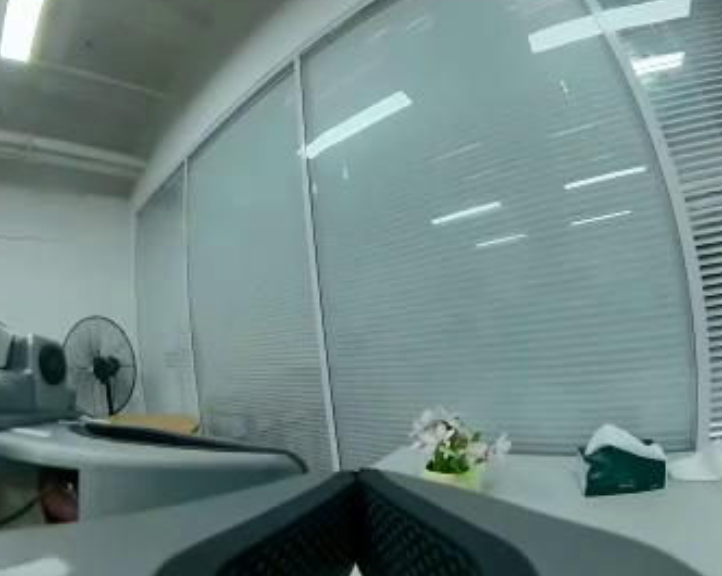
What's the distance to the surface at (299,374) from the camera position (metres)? Approximately 1.19 meters.
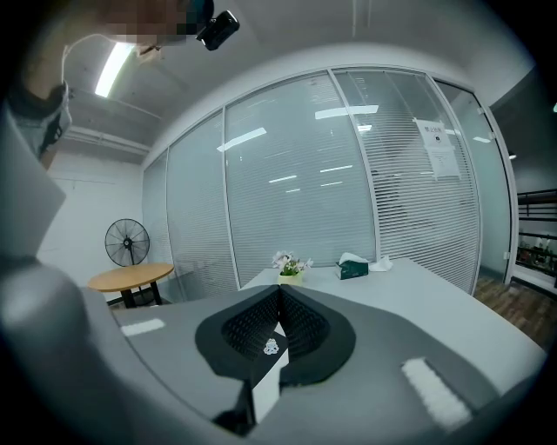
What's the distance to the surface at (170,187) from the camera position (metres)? Approximately 1.32 meters.
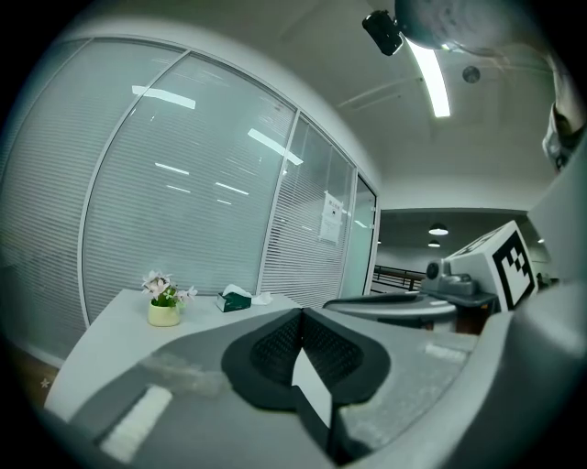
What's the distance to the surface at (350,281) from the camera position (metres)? Approximately 1.70 meters.
